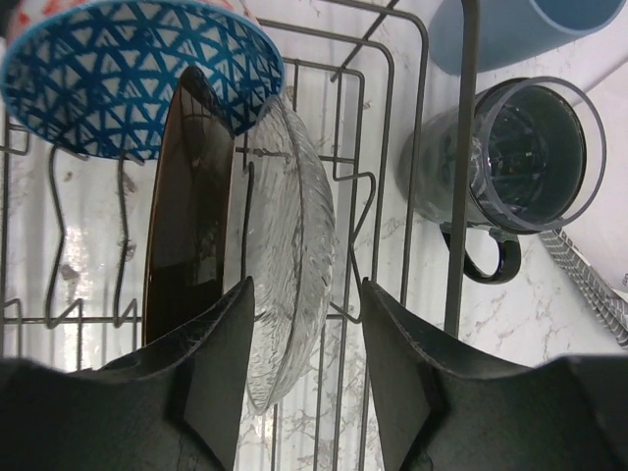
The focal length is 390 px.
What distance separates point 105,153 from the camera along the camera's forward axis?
0.207 metres

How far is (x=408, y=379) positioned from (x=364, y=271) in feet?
0.709

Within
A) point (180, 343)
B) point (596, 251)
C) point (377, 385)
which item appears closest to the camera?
point (180, 343)

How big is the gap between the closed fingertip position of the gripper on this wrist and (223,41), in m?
0.135

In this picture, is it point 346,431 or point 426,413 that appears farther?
point 346,431

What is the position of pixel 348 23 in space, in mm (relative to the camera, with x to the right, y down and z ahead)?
(27, -155, 278)

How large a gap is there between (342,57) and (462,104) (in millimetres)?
127

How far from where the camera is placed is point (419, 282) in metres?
0.306

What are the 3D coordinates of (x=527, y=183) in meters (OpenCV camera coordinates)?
(0.146, -0.036, 0.258)

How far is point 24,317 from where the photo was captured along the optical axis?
0.236 metres

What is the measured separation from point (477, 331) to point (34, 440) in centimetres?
33.7

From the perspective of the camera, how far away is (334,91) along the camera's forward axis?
0.278 meters

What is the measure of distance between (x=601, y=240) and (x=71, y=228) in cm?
42.4

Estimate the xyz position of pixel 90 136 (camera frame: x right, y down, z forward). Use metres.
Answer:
(-0.114, -0.051, 0.196)

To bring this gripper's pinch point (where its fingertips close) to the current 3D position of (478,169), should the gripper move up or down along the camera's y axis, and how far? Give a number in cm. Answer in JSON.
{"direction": "up", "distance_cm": 5.7}

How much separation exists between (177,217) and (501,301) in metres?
0.293

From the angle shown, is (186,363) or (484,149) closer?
(186,363)

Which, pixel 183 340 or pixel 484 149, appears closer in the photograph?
pixel 183 340

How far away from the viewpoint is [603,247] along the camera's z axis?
34.2cm

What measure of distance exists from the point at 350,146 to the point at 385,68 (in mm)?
66

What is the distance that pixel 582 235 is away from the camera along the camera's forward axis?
33.4cm

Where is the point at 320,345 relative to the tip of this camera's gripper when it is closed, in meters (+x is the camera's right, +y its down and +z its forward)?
(0.008, 0.061, 0.138)

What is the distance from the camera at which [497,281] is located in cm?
24.0

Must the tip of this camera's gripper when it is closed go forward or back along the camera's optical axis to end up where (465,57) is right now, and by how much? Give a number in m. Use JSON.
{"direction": "forward", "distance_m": 0.030}

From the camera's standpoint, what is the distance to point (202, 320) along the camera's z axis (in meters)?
0.103

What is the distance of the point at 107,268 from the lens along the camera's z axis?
0.247 m

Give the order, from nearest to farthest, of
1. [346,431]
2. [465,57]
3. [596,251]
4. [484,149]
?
1. [465,57]
2. [484,149]
3. [346,431]
4. [596,251]
